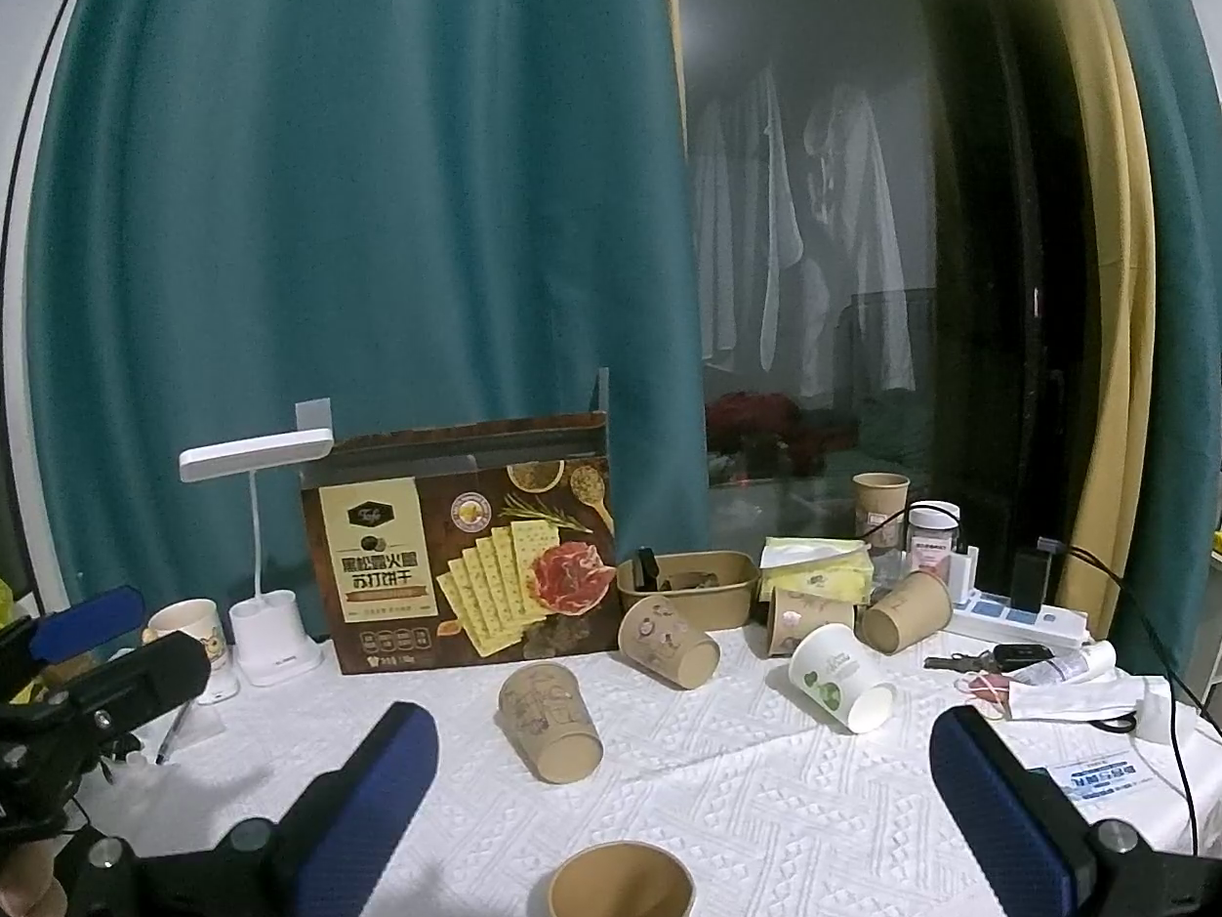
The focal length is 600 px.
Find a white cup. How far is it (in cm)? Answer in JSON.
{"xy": [840, 678], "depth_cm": 47.8}
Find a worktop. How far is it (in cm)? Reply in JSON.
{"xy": [829, 817], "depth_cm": 38.9}
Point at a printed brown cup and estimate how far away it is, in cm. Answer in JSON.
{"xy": [550, 722], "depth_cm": 43.4}
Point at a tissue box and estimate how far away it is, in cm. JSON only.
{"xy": [814, 568], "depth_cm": 64.3}
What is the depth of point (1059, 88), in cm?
76.0
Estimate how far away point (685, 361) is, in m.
0.66
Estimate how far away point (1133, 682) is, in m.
0.43
